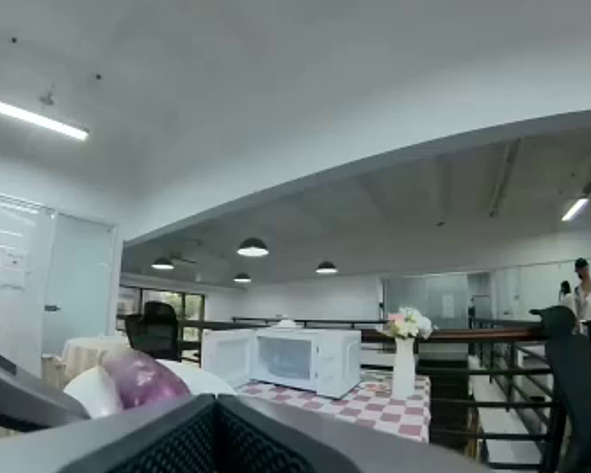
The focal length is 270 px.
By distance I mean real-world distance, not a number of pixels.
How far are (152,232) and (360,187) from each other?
3.547 m

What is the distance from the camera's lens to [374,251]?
6215 millimetres

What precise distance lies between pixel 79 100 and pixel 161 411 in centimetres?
414.5

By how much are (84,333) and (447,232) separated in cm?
691.4

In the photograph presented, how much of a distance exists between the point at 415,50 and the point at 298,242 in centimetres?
533.7

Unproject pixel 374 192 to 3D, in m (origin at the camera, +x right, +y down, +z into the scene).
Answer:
(1.447, -0.794, 5.041)

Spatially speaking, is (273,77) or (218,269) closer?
(273,77)

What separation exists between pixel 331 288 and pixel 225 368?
18.718ft

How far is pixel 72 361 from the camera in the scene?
1498 mm

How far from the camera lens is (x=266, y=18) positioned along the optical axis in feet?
7.355

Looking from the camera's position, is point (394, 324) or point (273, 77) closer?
point (394, 324)

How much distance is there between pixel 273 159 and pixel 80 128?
6.491ft

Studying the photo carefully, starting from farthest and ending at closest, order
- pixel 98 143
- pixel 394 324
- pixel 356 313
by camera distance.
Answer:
1. pixel 356 313
2. pixel 98 143
3. pixel 394 324

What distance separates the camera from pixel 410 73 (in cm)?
194.5

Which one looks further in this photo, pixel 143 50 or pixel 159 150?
pixel 159 150

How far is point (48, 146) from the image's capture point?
2.666 meters

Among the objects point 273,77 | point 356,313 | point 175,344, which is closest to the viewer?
point 175,344

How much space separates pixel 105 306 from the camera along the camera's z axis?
3230 millimetres

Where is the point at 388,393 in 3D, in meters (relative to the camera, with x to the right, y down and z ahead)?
(0.412, 0.626, 1.014)

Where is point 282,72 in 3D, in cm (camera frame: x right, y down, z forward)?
(-6.9, -171.8, 266.4)

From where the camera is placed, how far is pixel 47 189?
2652mm

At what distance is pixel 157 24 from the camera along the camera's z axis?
208.6 centimetres

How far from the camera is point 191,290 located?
679.6 cm
